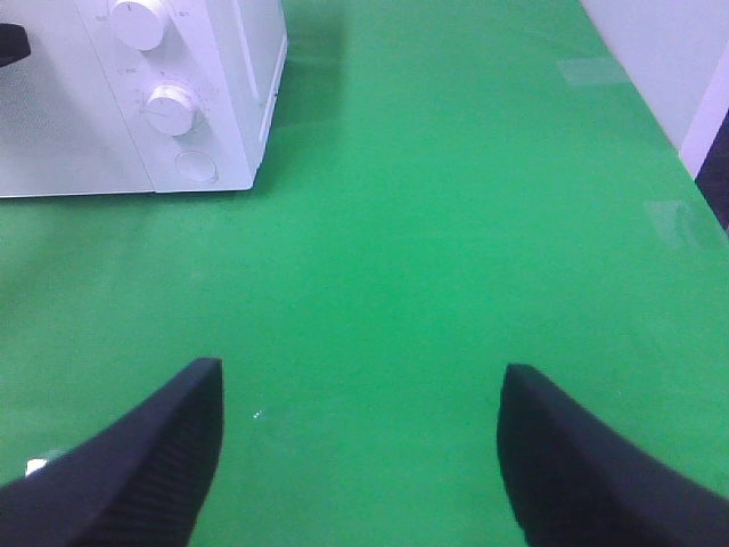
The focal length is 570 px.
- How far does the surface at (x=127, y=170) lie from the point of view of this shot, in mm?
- Around 504 millimetres.
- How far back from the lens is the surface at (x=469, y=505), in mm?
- 341 millimetres from the camera.
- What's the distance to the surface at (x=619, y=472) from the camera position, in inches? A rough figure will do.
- Roughly 3 inches from the viewpoint.
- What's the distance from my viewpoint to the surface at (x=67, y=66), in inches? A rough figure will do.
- Close to 17 inches.
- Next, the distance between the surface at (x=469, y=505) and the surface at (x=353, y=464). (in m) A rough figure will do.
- Around 0.07 metres.
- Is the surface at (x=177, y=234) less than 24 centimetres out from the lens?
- no
